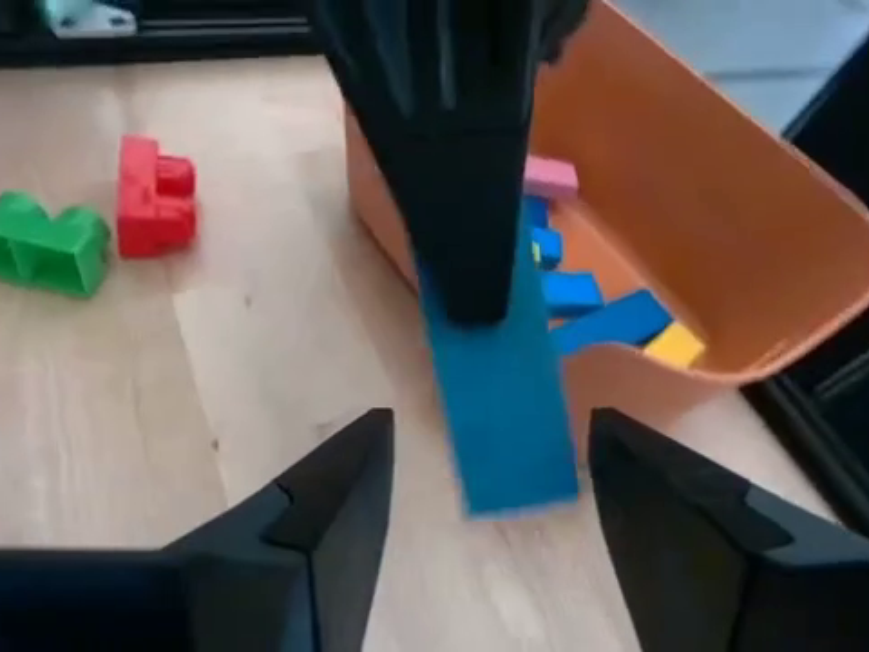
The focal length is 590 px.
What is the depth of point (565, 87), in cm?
40.2
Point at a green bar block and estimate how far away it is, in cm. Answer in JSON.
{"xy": [20, 247], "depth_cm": 27.7}
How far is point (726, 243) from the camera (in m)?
0.347
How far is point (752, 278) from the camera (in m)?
0.339
